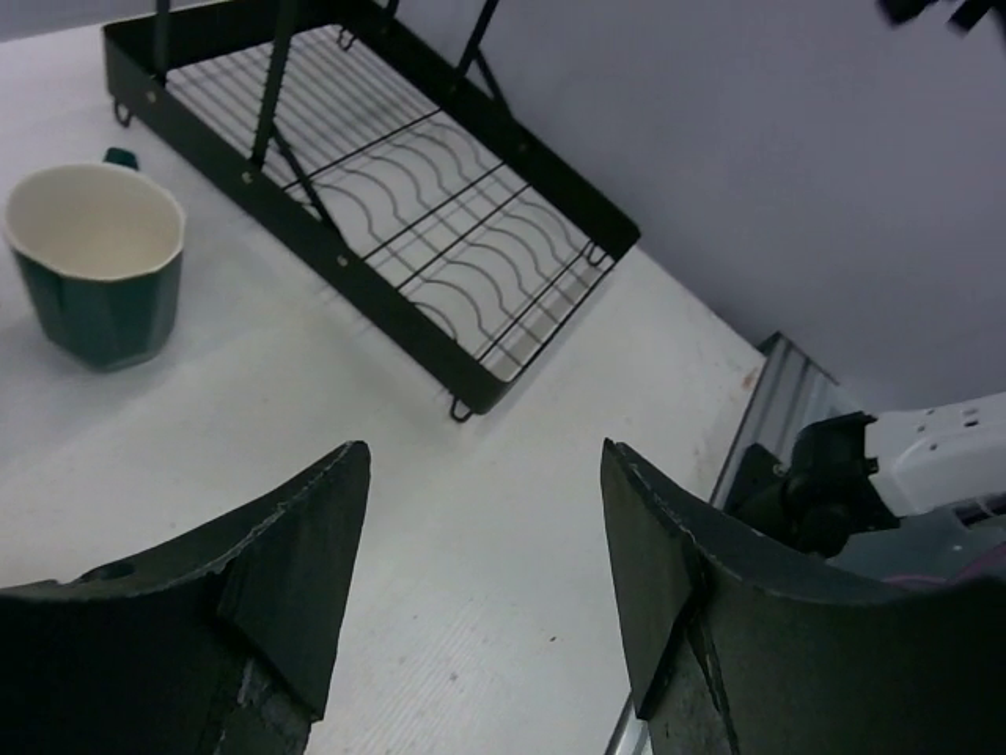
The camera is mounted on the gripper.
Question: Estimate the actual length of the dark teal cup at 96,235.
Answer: 11.8 cm

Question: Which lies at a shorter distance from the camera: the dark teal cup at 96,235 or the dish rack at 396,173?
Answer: the dark teal cup

